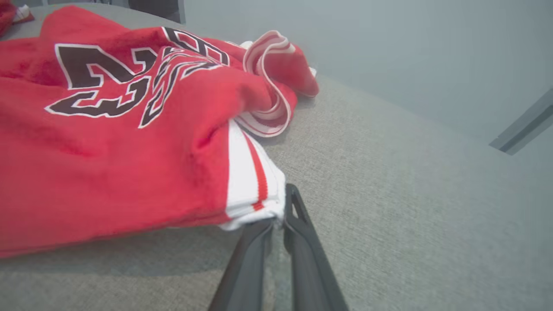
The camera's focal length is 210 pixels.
- Who is nearer to the camera, the spot at pixel x=413, y=175 or the spot at pixel x=472, y=76?
- the spot at pixel x=413, y=175
- is the spot at pixel x=391, y=148 behind the spot at pixel x=274, y=106 depth-wise
(yes/no)
- yes
- What's the 3D distance the spot at pixel x=391, y=148 to the spot at pixel x=116, y=38?
- 26.4 cm
- camera to the spot at pixel x=105, y=55 distance pls
- 17.3 cm
- Report the depth value at the spot at pixel x=141, y=34.
- 17.9 cm
